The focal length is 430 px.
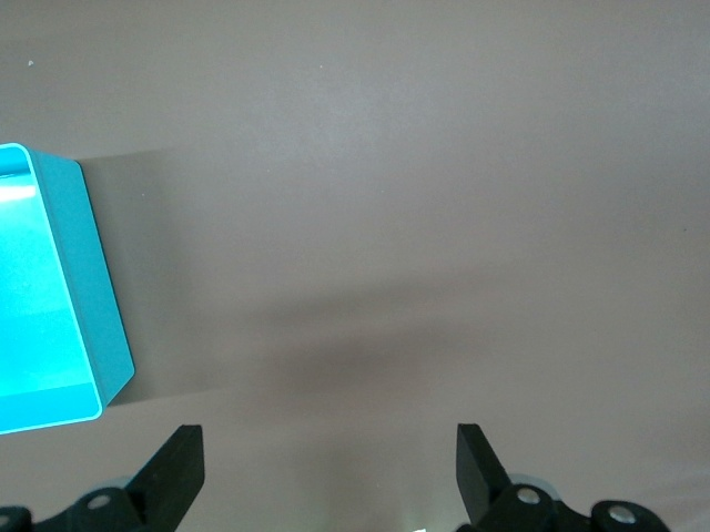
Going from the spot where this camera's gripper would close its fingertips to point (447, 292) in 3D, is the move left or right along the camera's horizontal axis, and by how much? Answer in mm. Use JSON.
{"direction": "right", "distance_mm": 135}

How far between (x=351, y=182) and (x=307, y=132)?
0.084 metres

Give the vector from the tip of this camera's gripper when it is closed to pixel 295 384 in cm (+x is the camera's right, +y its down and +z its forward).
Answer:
(-8.0, 10.2, 45.7)

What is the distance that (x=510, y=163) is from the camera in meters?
0.568

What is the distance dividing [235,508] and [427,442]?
31.3 cm

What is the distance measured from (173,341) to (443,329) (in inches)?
15.01

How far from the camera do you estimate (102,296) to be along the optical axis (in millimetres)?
554

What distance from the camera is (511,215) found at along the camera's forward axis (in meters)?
0.581

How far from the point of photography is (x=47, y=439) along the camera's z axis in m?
0.629

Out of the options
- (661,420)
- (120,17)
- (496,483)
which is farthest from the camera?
(661,420)

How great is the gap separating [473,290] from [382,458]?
0.289 m

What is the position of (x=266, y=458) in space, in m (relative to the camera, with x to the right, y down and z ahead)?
(-0.138, 0.282, 0.644)

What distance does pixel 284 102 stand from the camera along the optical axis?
54.5 cm

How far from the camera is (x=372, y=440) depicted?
0.642 m

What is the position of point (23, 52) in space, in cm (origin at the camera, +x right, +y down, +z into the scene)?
(-41.2, -26.9, 52.7)

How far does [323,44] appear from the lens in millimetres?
533

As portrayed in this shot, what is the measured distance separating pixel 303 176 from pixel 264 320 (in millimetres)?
206

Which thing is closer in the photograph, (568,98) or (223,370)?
(568,98)

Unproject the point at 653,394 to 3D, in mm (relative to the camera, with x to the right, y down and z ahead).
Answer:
(443, 185, 639)

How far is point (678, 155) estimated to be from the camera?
1.871ft

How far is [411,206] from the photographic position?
0.576m

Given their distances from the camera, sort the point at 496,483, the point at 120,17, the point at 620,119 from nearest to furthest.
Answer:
the point at 496,483 < the point at 120,17 < the point at 620,119

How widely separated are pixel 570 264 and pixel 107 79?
2.154 feet

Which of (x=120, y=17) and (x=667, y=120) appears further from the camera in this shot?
(x=667, y=120)

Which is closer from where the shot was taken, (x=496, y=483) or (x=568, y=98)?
(x=496, y=483)

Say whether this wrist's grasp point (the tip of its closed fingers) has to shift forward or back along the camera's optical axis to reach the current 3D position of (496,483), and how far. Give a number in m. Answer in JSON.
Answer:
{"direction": "back", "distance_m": 0.051}

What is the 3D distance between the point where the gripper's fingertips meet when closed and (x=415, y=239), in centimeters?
44.2
